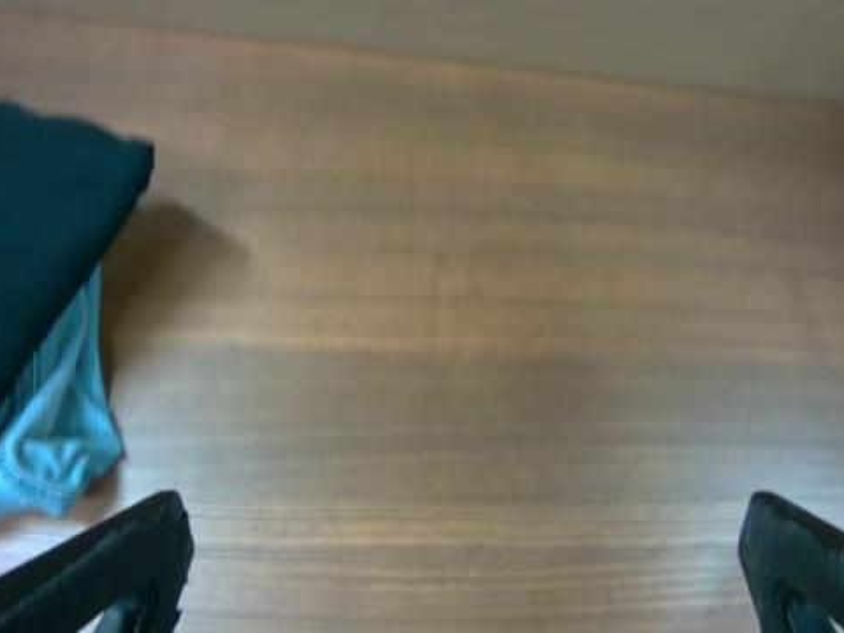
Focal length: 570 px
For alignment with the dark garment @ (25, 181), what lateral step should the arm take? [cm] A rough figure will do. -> left: 29
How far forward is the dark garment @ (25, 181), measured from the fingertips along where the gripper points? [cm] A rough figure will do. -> 30
